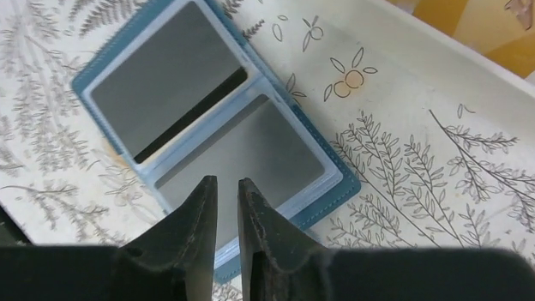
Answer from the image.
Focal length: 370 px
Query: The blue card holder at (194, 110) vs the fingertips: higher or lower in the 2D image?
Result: In the 2D image, the blue card holder at (194, 110) appears higher than the fingertips.
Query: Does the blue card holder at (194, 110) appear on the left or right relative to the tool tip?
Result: Left, no doubt.
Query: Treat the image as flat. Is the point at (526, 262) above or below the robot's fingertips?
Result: In the image, the point at (526, 262) is below the robot's fingertips.
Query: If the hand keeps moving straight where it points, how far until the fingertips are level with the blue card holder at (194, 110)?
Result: Looks like 6.5 centimeters.
